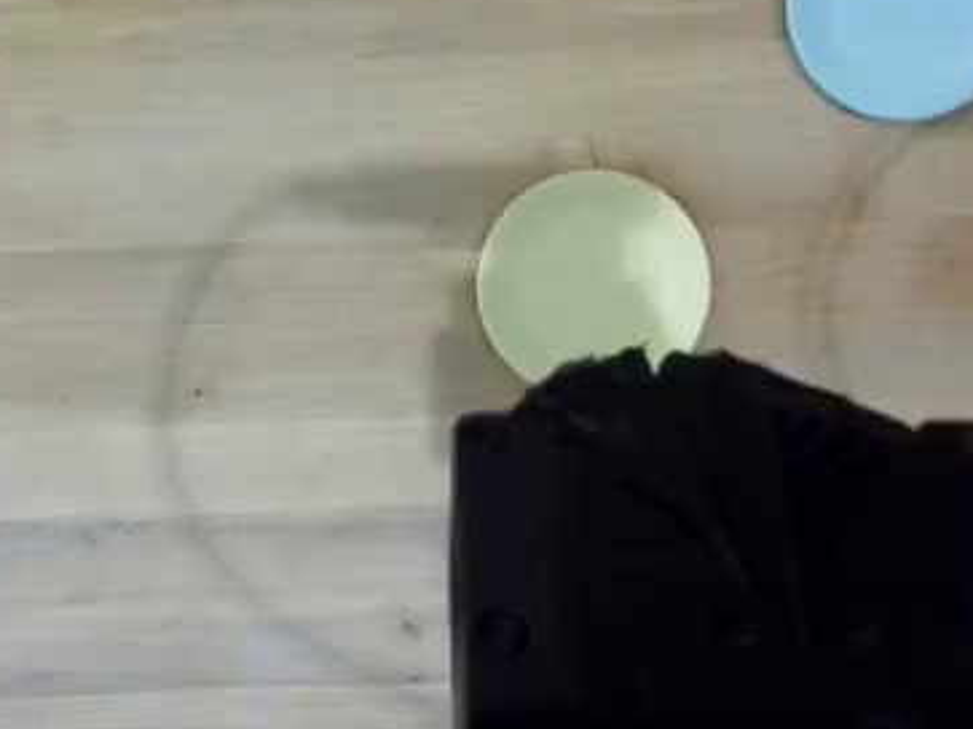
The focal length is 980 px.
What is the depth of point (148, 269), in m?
0.495
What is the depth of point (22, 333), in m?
0.497
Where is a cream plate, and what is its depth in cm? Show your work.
Pixel: (593, 272)
Edge pixels: (476, 289), (706, 251)
Apparent span = √((706 - 476)² + (289 - 251)²) = 233 px
Physical span ≈ 11.6 cm
Depth = focal length · physical span / apparent span = 980 · 11.6 / 233 = 48.8 cm
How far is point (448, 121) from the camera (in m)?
0.490
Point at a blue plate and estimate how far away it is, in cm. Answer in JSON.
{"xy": [904, 1], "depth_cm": 47.9}
